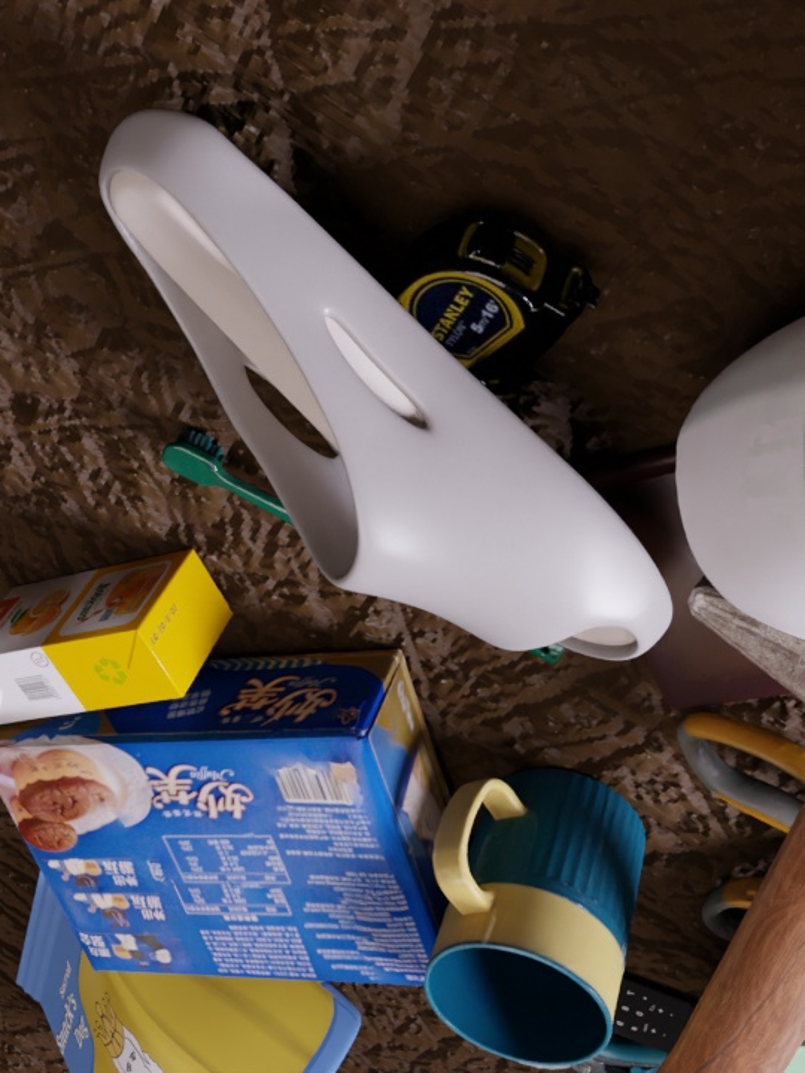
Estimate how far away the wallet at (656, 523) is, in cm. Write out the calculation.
Edges: (614, 460), (728, 704)
Physical size ≈ 10.5 cm
Size in the image = sqrt((728 - 614)^2 + (704 - 460)^2) = 269 px
Focal length ≈ 1370 px
Depth = focal length * physical size / size in the image = 1370 * 10.5 / 269 = 53.5 cm
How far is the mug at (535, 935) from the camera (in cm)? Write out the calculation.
Edges: (541, 767), (541, 1068)
Physical size ≈ 13.6 cm
Size in the image = 1068 - 767 = 301 px
Depth = focal length * physical size / size in the image = 1370 * 13.6 / 301 = 61.9 cm
